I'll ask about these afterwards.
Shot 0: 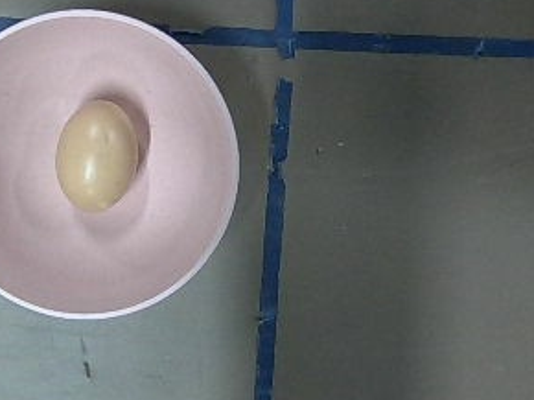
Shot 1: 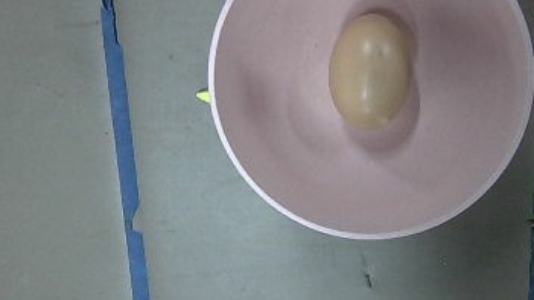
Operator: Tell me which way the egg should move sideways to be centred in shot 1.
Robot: left
